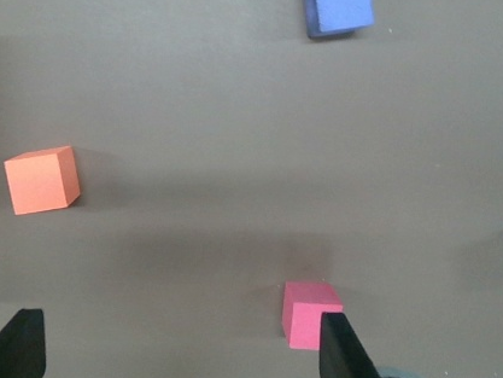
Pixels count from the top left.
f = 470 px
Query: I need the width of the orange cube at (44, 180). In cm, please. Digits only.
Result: 7
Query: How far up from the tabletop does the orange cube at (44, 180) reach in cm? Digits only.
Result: 6
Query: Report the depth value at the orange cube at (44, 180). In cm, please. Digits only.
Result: 52
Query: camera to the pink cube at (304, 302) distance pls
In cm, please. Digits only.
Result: 55
